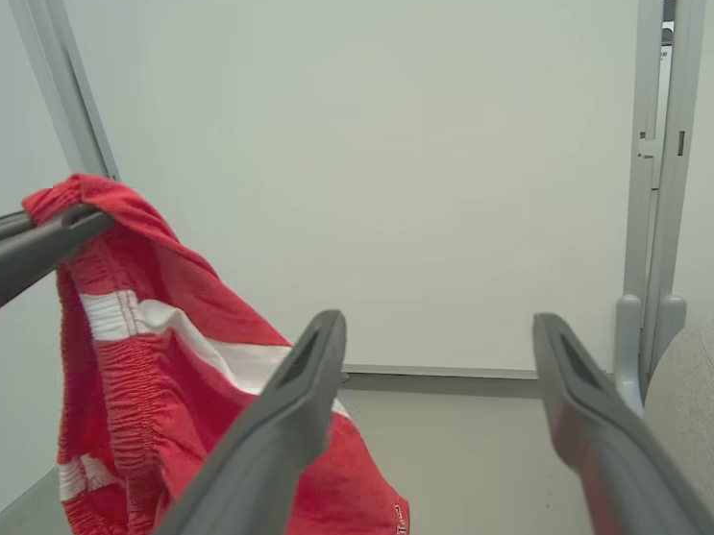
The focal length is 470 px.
Operator: Estimate how far from the lens pixel x=459, y=123 is.
Robot: about 747 mm
Operator: Depth reading at pixel x=611, y=515?
Robot: about 63 mm
Operator: Could you check if pixel x=408, y=360 is closer to the camera than 400 mm?
Robot: nope
Operator: Is pixel x=694, y=50 nearer than 300 mm to the camera or not?
Robot: nope
